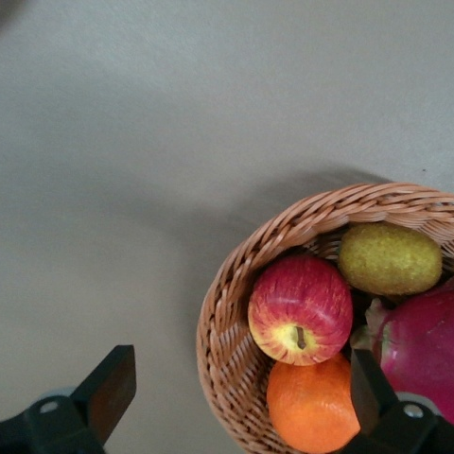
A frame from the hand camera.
Question: If a tool sweeps the red apple rightward in the camera image, does the red apple get closer to the yellow-brown kiwi-like fruit near (384,259)?
Answer: Yes.

Question: If arms enter from the left and right edges of the photo and the nearer arm always does the grasp, should the left arm take the yellow-brown kiwi-like fruit near (384,259)?
Answer: No.

Question: Seen from the camera, would moving rightward make the gripper's sideways miss of the orange near (313,416) worse?
Answer: No.

Question: If the photo is revealed on screen with a downward wipe, which of the red apple or the orange near (313,416) shows up first?
Answer: The red apple.

Question: After a horizontal flip of this frame, like a selfie preview, where would the red apple appear: left or right?
Answer: Left.

